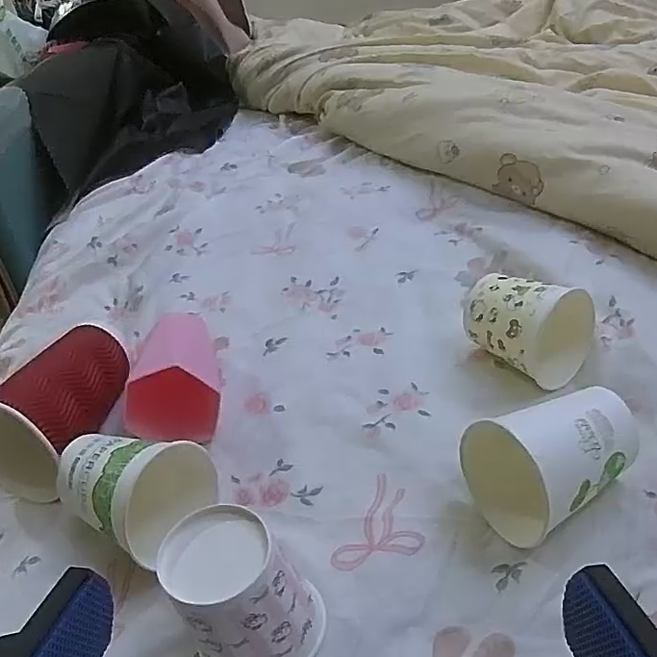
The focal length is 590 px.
Q: If a spotlight sweeping sideways lit the white cup at (544, 463) first and then the patterned paper cup at (241, 597), which way was it moving, left or right?
A: Left
Q: Which side edge of the image does the red cup at (49, 410) fail to be nearer to than the patterned paper cup at (241, 597), left or right?
A: Right
Q: After releasing the small printed cup at (530, 328), which way in the camera image should the wrist move to get to the pink cup at (174, 395), left or right?
A: Left
Q: If a printed copy of the photo were rotated by 180 degrees once, where would the green-and-white cup at (131, 482) be, right or left?
A: Right
Q: When a scanner sweeps this picture from top to bottom, does it reach the small printed cup at (530, 328) earlier than the white cup at (544, 463)?
A: Yes
Q: Is it false that the red cup at (49, 410) is closer to the camera than the patterned paper cup at (241, 597)?
A: Yes
